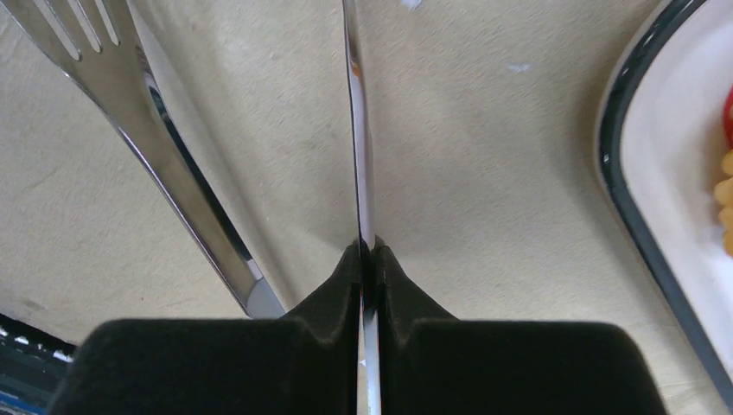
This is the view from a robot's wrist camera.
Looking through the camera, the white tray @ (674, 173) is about 121 millimeters away.
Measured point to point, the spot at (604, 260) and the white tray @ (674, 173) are 43 millimeters apart.
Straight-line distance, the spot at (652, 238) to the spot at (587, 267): 34 millimeters.
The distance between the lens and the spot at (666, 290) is 132 millimeters.
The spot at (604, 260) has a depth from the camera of 148 millimeters.
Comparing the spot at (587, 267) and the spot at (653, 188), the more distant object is the spot at (587, 267).
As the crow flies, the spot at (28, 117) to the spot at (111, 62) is 42 millimeters.
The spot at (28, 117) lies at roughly 124 millimeters from the camera.
